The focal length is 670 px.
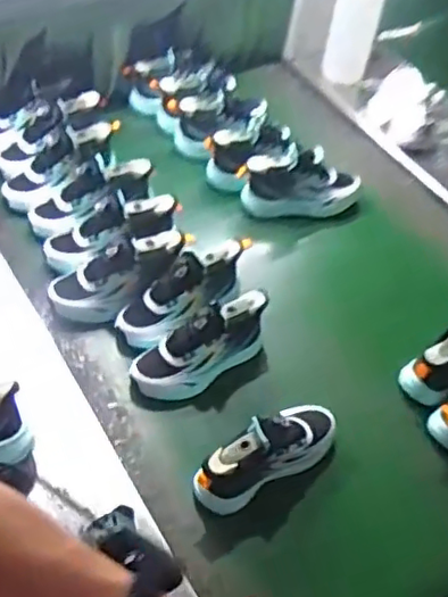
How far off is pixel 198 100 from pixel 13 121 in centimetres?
35.6

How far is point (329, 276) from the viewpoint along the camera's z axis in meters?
1.143

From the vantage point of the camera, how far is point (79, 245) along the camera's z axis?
111.6cm

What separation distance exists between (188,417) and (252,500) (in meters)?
0.158

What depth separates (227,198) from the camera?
1.271 meters

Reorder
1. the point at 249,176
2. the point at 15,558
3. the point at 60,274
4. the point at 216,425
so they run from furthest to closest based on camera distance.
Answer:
the point at 249,176 > the point at 60,274 > the point at 216,425 > the point at 15,558

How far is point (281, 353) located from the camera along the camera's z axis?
1065 millimetres

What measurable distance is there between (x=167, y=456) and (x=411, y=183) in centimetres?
75.2

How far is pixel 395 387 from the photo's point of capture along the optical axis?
41.05 inches

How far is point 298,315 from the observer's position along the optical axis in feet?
3.590

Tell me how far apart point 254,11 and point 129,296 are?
73.6cm

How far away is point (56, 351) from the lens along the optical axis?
3.247 ft

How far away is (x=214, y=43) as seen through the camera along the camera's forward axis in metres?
1.494

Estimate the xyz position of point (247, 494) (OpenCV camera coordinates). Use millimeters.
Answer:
(32, 262, 884)

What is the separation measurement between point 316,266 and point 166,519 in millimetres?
505

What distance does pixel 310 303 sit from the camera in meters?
1.112

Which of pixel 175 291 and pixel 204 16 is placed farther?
pixel 204 16

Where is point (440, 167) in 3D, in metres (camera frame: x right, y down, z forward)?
(0.421, -0.252, 1.369)

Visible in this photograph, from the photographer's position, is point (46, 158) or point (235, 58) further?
point (235, 58)

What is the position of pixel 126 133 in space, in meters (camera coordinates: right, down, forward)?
(-0.202, -0.338, 1.423)

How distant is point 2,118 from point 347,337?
771mm

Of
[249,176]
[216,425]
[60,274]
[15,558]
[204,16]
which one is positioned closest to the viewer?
[15,558]

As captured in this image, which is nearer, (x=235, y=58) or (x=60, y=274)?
(x=60, y=274)
